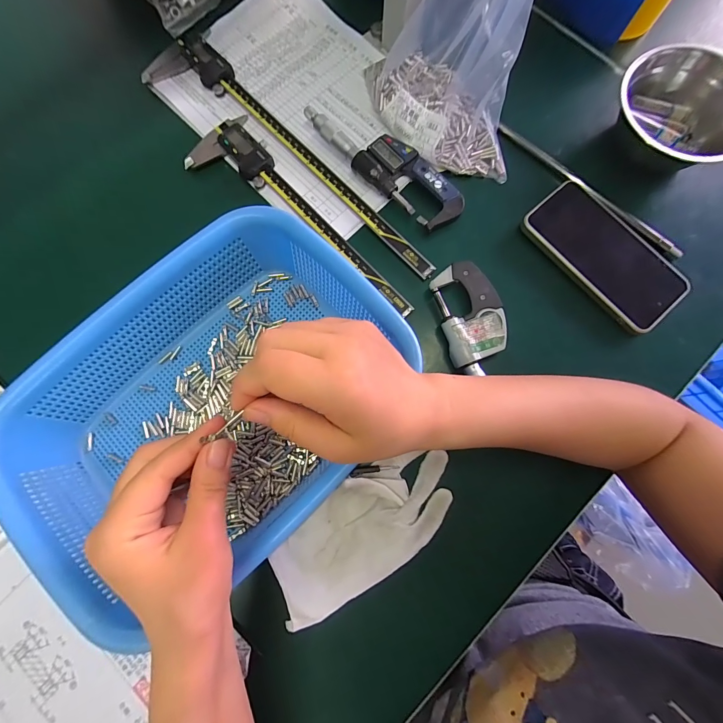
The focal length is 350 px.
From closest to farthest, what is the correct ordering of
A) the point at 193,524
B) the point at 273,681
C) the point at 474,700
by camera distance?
1. the point at 193,524
2. the point at 474,700
3. the point at 273,681

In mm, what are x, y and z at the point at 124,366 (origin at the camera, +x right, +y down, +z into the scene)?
(-206, 5, 302)

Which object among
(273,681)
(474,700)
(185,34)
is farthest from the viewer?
(185,34)

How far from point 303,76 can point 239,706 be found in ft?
1.804

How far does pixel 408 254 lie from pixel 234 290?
0.171 meters

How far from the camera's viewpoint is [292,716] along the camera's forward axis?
28.0 cm

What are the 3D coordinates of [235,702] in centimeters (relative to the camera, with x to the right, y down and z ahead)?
(-7.5, 20.5, 20.9)

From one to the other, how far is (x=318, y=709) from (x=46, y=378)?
13.27 inches

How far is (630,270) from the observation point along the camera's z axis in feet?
1.076

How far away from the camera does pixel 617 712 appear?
0.182m

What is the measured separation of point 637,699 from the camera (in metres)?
0.184

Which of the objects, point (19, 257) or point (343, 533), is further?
point (19, 257)

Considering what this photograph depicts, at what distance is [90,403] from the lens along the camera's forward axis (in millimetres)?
298

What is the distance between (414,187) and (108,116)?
0.336 m

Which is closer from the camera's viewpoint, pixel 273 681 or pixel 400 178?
pixel 273 681

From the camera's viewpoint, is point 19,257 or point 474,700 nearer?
point 474,700

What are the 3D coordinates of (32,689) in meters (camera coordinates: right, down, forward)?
(-0.247, 0.246, 0.261)

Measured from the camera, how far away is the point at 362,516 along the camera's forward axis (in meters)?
0.293

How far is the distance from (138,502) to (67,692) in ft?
0.729

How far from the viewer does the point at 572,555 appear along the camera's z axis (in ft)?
1.335

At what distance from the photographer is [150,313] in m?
0.285

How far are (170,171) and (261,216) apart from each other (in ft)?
0.555

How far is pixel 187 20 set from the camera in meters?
0.386
